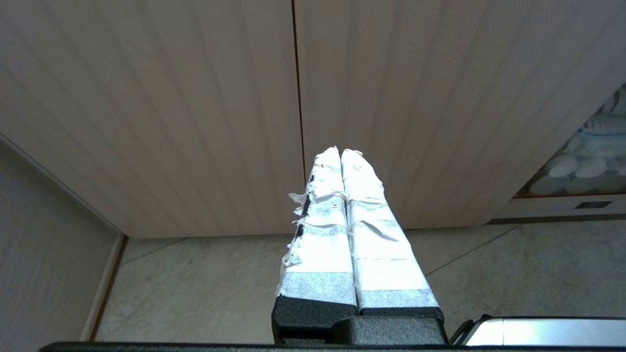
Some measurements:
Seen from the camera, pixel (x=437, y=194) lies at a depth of 62.2 cm.
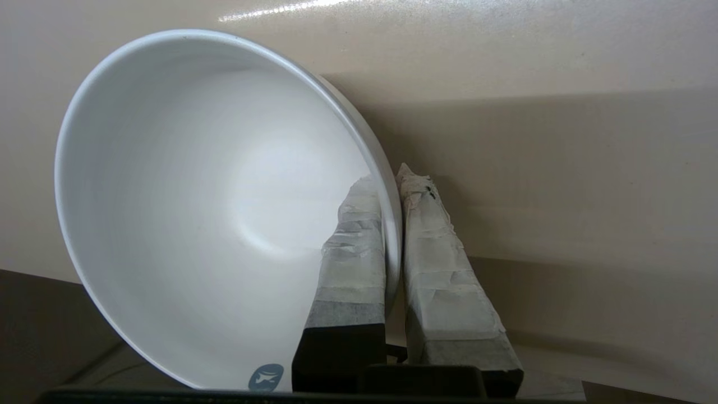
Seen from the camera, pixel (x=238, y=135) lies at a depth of 15.4 cm.
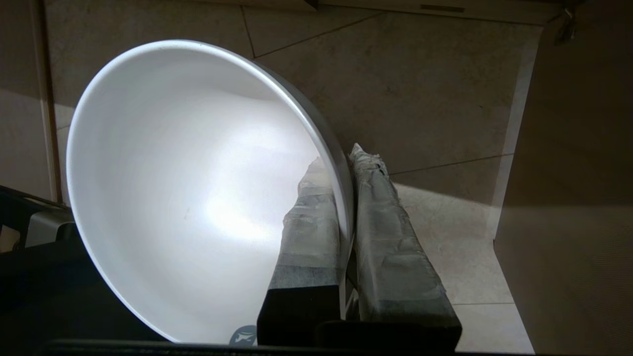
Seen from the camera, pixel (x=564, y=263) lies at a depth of 33.9 cm.
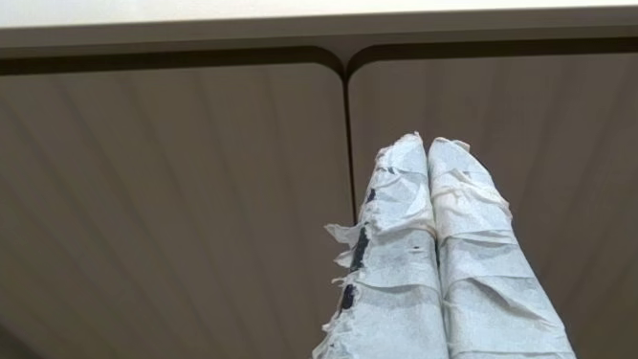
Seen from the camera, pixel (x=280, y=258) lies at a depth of 61.6 cm.
